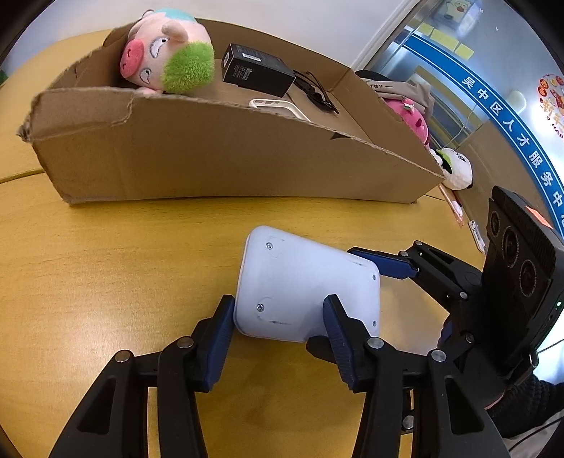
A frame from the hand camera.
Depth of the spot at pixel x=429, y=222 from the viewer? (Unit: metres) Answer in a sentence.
From the lens, the spot at pixel x=429, y=222 is about 0.336 metres away.
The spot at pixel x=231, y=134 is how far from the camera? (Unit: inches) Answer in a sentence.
The spot at pixel x=231, y=134 sits 4.1 inches from the camera.
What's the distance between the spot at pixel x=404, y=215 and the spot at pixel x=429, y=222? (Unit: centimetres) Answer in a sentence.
From the spot at pixel x=404, y=215 to the spot at pixel x=429, y=222 it is 9.7 centimetres.
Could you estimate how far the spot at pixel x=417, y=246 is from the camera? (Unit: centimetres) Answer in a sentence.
The depth of the spot at pixel x=417, y=246 is 15.9 centimetres.
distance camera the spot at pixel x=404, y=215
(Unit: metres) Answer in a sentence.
Relative to the camera, the spot at pixel x=404, y=215 sits at a depth of 0.291 metres.
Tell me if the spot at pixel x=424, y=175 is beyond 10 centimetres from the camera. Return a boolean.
True
